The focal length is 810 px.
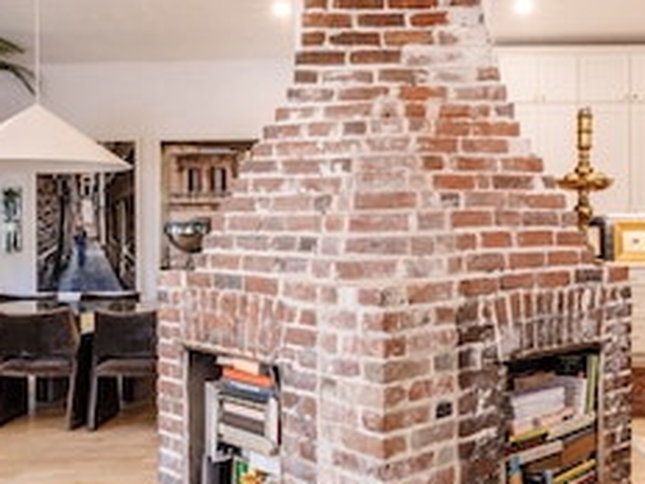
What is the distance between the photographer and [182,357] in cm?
306

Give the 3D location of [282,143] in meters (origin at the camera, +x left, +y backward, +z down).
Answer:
(0.10, -2.70, -0.31)

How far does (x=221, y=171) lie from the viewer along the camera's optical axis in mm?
7816

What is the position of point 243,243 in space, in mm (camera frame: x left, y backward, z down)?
(233, -2771, 10)

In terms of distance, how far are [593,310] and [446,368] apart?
2.51 feet

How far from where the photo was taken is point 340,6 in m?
2.64

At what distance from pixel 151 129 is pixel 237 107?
31.6 inches

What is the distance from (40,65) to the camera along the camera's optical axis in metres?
8.15

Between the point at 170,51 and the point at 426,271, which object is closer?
the point at 426,271

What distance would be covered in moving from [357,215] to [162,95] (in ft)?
19.7

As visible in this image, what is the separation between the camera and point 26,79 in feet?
26.5

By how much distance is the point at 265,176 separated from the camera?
8.97 feet

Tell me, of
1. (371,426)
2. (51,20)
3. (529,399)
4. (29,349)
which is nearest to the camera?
(371,426)

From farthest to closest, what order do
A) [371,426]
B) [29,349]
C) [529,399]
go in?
[29,349], [529,399], [371,426]

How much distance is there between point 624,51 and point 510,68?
3.33 ft

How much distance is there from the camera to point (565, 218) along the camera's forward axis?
2.67 m

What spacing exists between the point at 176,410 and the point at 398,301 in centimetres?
123

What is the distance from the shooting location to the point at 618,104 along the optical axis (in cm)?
686

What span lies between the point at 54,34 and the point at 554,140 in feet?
14.3

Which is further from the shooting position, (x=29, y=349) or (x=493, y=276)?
(x=29, y=349)

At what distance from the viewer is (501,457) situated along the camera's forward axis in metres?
2.40

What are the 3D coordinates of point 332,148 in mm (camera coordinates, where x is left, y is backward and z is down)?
(-48, -2515, -276)

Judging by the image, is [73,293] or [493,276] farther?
[73,293]
